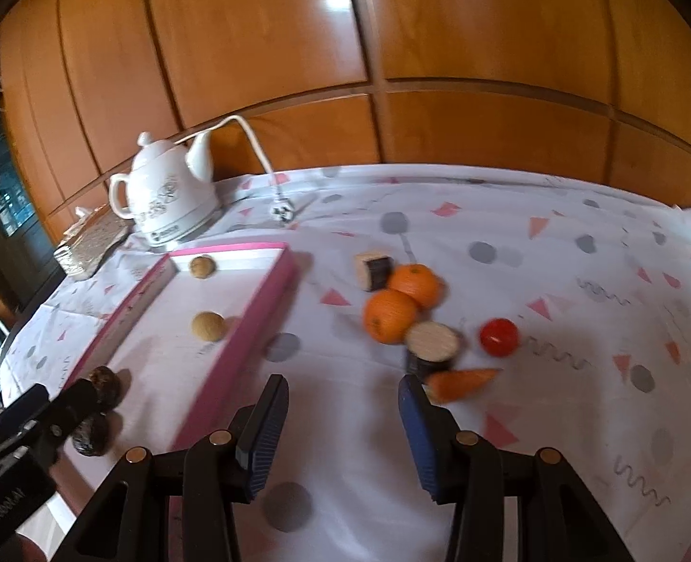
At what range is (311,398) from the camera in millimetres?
181

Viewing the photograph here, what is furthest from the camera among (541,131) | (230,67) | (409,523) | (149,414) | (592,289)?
(230,67)

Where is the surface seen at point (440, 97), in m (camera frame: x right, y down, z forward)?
(0.136, -0.266, 0.348)

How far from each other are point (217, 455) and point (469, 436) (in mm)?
73

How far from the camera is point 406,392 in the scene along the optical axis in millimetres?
104

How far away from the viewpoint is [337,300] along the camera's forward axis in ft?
0.83

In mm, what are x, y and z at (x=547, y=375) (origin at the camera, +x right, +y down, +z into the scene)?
(143, 64, 164)

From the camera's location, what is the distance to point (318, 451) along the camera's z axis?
15.2 centimetres

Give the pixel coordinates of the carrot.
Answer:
[463, 381]

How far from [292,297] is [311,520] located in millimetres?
185

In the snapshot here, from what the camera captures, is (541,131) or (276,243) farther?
(541,131)

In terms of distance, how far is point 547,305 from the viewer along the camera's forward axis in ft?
0.70

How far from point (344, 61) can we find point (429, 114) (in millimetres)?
147

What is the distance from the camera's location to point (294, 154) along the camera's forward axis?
46.3cm

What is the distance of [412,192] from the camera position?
382 millimetres

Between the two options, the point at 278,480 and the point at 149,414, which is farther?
the point at 149,414

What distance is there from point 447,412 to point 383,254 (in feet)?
0.57

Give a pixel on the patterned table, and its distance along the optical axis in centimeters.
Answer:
(516,217), 27.6 centimeters

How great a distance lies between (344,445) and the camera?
15.4cm

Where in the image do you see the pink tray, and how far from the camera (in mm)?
(248, 312), 213 mm
